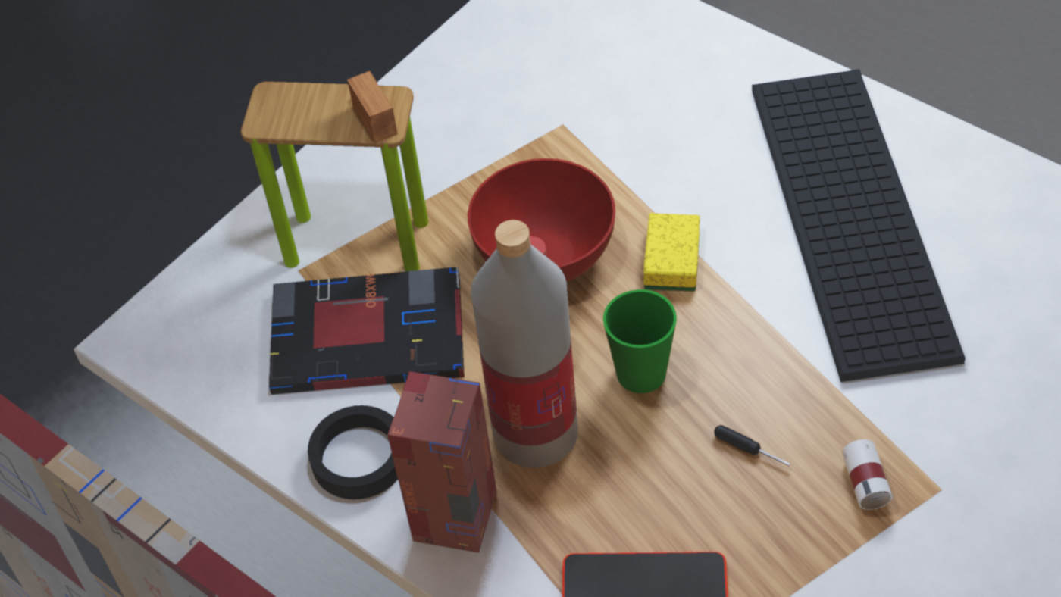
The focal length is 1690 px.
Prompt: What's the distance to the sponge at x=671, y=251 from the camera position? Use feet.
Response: 6 feet.

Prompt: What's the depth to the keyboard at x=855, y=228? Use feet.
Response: 6 feet.

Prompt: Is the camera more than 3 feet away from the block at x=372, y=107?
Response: Yes.

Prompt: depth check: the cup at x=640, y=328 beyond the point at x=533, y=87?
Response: No.

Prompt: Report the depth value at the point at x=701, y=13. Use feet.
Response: 7 feet.

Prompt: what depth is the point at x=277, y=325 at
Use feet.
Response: 6 feet.

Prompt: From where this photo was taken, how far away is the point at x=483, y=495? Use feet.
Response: 5 feet.

